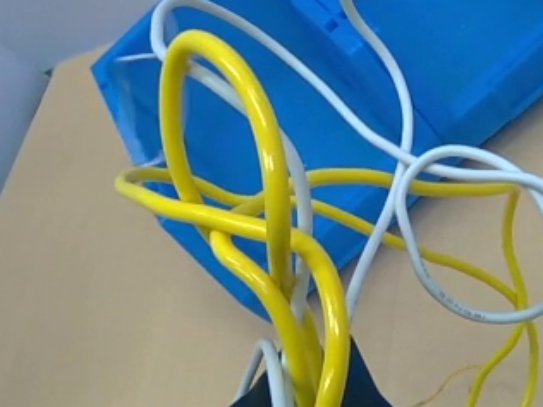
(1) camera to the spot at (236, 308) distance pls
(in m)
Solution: 0.482 meters
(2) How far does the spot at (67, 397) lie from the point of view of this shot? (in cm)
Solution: 53.9 centimeters
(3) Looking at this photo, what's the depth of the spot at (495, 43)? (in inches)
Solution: 18.1 inches
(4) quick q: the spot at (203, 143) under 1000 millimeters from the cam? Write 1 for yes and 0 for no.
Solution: 1
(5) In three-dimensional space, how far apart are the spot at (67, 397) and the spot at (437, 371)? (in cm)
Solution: 31.0 centimeters
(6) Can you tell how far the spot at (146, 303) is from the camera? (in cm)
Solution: 54.1 centimeters
